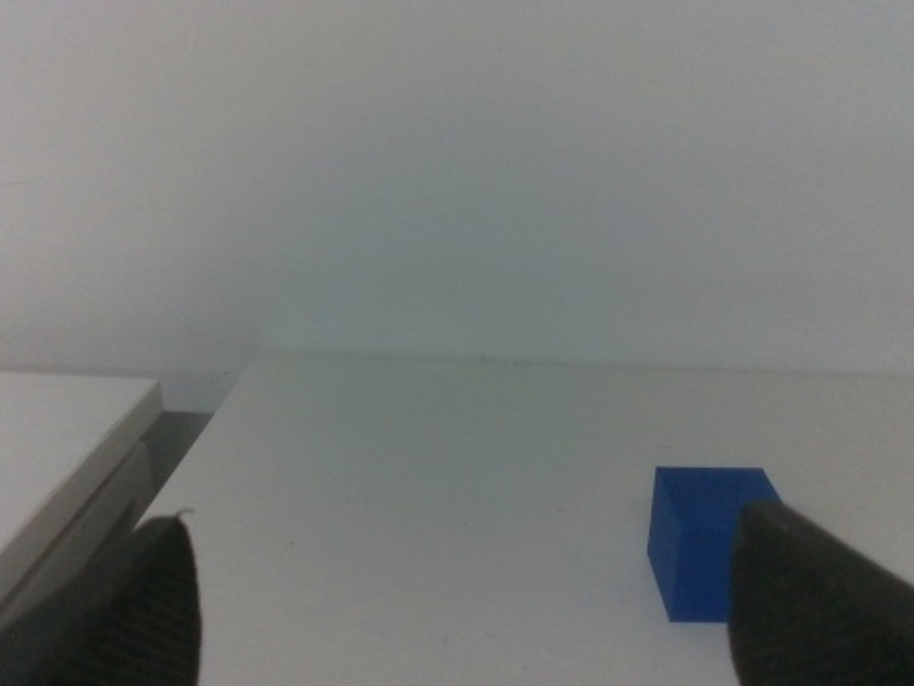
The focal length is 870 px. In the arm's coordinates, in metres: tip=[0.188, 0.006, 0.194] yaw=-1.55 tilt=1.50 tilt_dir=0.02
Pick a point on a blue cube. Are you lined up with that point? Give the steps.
Blue cube: at (702, 495)
Spot straight below the gripper: below the image
Gap right in the image ≈ 0.124 m
Gap up in the image ≈ 0.240 m
Image right, in the arm's axes = (cos(yaw), sin(yaw)) = (cos(-1.55), sin(-1.55)) = (0.021, -1.000)
Image up, in the arm's axes = (-sin(yaw), cos(yaw)) = (1.000, 0.021)
Move = gap right × image right + gap up × image up = 0.124 × (0.021, -1.000) + 0.240 × (1.000, 0.021) = (0.243, -0.119) m
New position = tip + move = (0.188, 0.006) + (0.243, -0.119) = (0.431, -0.113) m
Length of the move = √(0.243² + (-0.119)²) = 0.271 m
Lined up (within 0.02 m)? 0.271 ≥ 0.02, so no
